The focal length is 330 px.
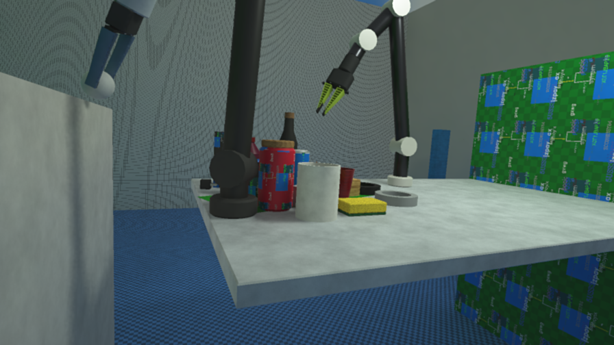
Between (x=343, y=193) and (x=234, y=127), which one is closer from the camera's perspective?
(x=234, y=127)

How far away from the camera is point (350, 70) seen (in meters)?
1.073

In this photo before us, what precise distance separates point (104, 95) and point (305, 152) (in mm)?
474

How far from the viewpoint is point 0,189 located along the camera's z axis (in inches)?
13.15

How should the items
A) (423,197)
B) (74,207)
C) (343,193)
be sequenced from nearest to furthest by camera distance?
(74,207), (343,193), (423,197)

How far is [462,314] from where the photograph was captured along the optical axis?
1620mm

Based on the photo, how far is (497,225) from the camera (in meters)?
0.676

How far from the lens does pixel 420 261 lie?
1.474ft

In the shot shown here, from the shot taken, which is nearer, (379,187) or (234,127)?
(234,127)

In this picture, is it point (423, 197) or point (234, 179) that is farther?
point (423, 197)

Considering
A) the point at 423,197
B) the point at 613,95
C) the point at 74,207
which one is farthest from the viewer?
the point at 613,95

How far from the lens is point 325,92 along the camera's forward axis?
1078 millimetres

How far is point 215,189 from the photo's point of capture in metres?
0.900

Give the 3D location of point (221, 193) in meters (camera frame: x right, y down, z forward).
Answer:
(-0.164, 0.040, 0.627)

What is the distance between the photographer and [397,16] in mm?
1082

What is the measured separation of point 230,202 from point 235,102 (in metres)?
0.185

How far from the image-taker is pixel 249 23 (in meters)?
0.582

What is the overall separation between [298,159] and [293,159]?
0.601 ft

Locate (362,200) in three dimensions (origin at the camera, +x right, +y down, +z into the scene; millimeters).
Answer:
(123, 62, 724)

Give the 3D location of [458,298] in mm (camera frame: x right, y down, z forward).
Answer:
(767, 635, 1644)

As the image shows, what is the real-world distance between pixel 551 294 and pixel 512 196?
1.578ft

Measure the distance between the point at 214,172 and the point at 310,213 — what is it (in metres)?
0.198

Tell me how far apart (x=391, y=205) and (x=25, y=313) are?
0.701m
